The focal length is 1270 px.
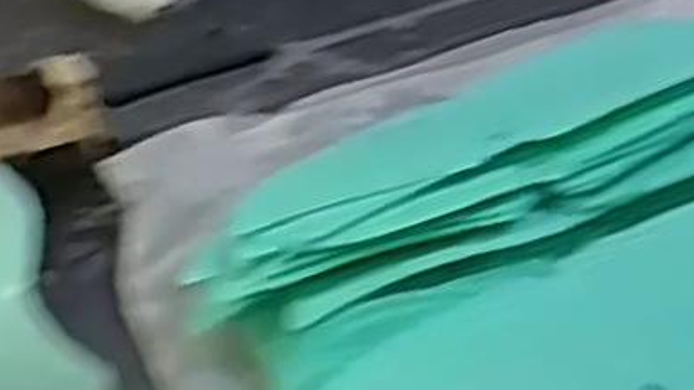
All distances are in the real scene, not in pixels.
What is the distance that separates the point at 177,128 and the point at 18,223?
8.9 centimetres

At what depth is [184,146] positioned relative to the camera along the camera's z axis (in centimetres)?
59.6

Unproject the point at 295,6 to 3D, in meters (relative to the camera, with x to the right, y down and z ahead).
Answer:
(-0.028, -0.105, 0.707)

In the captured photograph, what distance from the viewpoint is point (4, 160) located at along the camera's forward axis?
0.58m

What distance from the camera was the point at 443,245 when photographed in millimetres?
516

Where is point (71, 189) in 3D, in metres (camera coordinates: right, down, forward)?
(-0.126, -0.002, 0.581)

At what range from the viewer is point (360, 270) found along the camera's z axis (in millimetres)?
516

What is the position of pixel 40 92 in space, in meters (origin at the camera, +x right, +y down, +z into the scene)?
(-0.141, -0.047, 0.590)

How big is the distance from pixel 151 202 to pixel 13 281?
0.07 m

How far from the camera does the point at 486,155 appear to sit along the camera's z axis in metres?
0.52

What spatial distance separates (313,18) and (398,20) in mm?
47

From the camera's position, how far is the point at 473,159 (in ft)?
1.71

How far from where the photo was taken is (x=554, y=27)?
630 millimetres

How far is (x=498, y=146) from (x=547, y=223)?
0.125 ft

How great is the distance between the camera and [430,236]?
0.52 metres

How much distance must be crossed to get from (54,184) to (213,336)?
11.8 cm

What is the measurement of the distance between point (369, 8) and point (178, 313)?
0.24 m

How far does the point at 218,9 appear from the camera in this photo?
2.327ft
